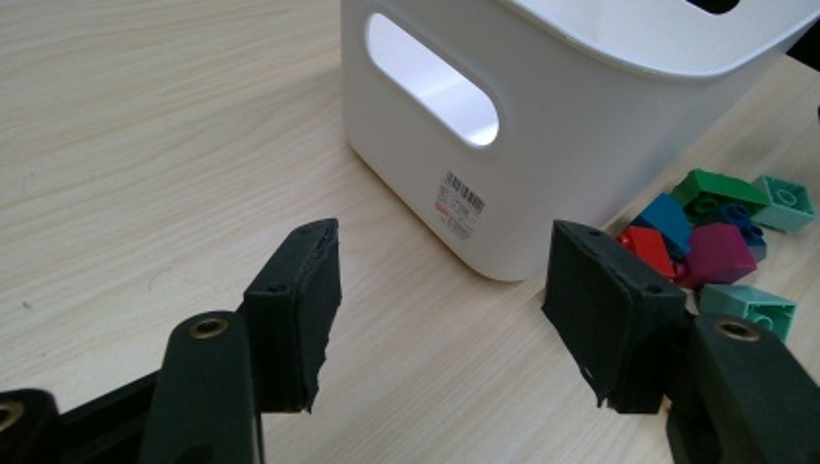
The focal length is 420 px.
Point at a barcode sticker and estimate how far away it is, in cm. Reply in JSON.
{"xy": [459, 203], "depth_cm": 20.7}
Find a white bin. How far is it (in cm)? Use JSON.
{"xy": [525, 103], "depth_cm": 14.8}
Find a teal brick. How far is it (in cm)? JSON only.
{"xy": [743, 302], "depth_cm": 22.6}
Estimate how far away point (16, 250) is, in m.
0.213
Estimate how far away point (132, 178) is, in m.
0.249
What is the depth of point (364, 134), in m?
0.249
